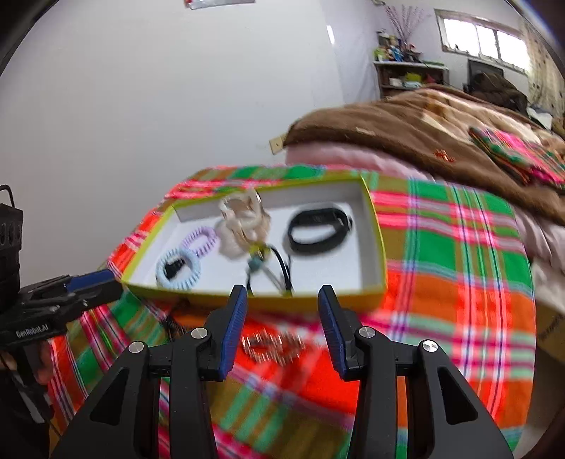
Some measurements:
- Can you tell if the gold rhinestone clip @ column 274, row 346 is closer to the camera than the spot at pixel column 375, row 178?
= yes
- Can you tell if the spot at pixel column 280, row 162 is closer to the camera than the spot at pixel column 299, row 159?
= no
- Can you tell if the spot at pixel column 430, row 307 is closer to the camera than the spot at pixel column 251, row 290?
= yes
